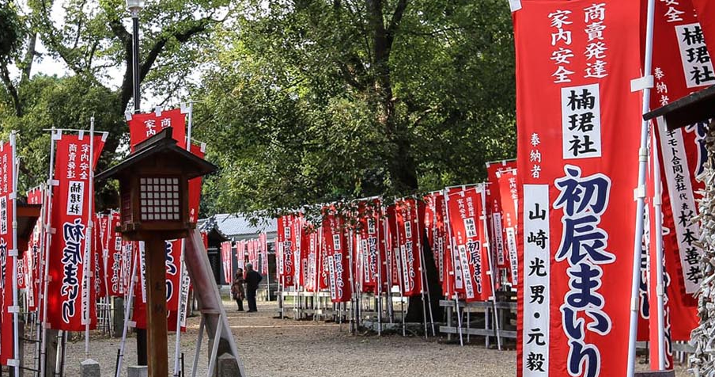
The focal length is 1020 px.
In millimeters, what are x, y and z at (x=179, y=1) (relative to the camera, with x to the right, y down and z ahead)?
(-4503, -4713, 25365)

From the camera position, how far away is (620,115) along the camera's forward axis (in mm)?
5530

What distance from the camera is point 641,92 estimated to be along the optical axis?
5408 millimetres

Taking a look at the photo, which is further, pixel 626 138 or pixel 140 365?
pixel 140 365

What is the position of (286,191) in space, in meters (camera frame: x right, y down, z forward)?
(-1.47, 0.06, 21.11)

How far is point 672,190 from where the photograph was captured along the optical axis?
19.2 feet

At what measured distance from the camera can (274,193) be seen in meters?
21.1

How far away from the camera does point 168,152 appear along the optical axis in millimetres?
9375

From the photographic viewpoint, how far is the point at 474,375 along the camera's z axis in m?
15.6

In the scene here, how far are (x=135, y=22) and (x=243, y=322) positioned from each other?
17.6m

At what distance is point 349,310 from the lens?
29079mm

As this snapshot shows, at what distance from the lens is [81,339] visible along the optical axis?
25.4 metres

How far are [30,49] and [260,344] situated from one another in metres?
12.3

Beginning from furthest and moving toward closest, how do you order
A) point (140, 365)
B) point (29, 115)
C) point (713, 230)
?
point (29, 115)
point (140, 365)
point (713, 230)

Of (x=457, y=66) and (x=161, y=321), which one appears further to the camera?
(x=457, y=66)

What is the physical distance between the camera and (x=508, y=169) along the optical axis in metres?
16.9

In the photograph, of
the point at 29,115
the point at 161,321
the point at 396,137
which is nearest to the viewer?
the point at 161,321

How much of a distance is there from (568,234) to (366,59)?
54.8 ft

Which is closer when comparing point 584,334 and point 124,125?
point 584,334

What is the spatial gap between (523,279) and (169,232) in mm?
4476

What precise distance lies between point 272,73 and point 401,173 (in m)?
3.39

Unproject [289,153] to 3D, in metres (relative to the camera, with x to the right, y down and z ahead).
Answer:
(-1.42, -0.73, 21.05)

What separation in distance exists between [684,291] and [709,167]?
1291 mm
